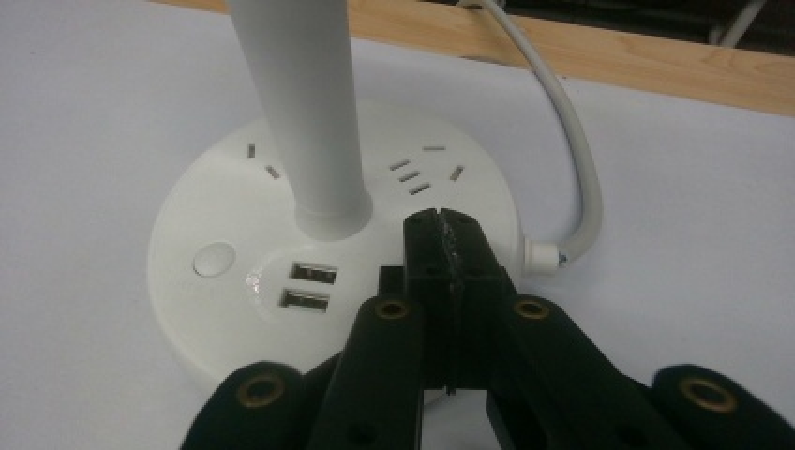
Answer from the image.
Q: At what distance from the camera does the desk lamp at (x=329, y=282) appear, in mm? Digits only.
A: 116
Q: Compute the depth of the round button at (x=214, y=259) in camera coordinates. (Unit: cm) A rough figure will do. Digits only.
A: 12
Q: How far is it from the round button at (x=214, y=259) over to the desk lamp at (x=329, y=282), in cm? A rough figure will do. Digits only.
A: 4
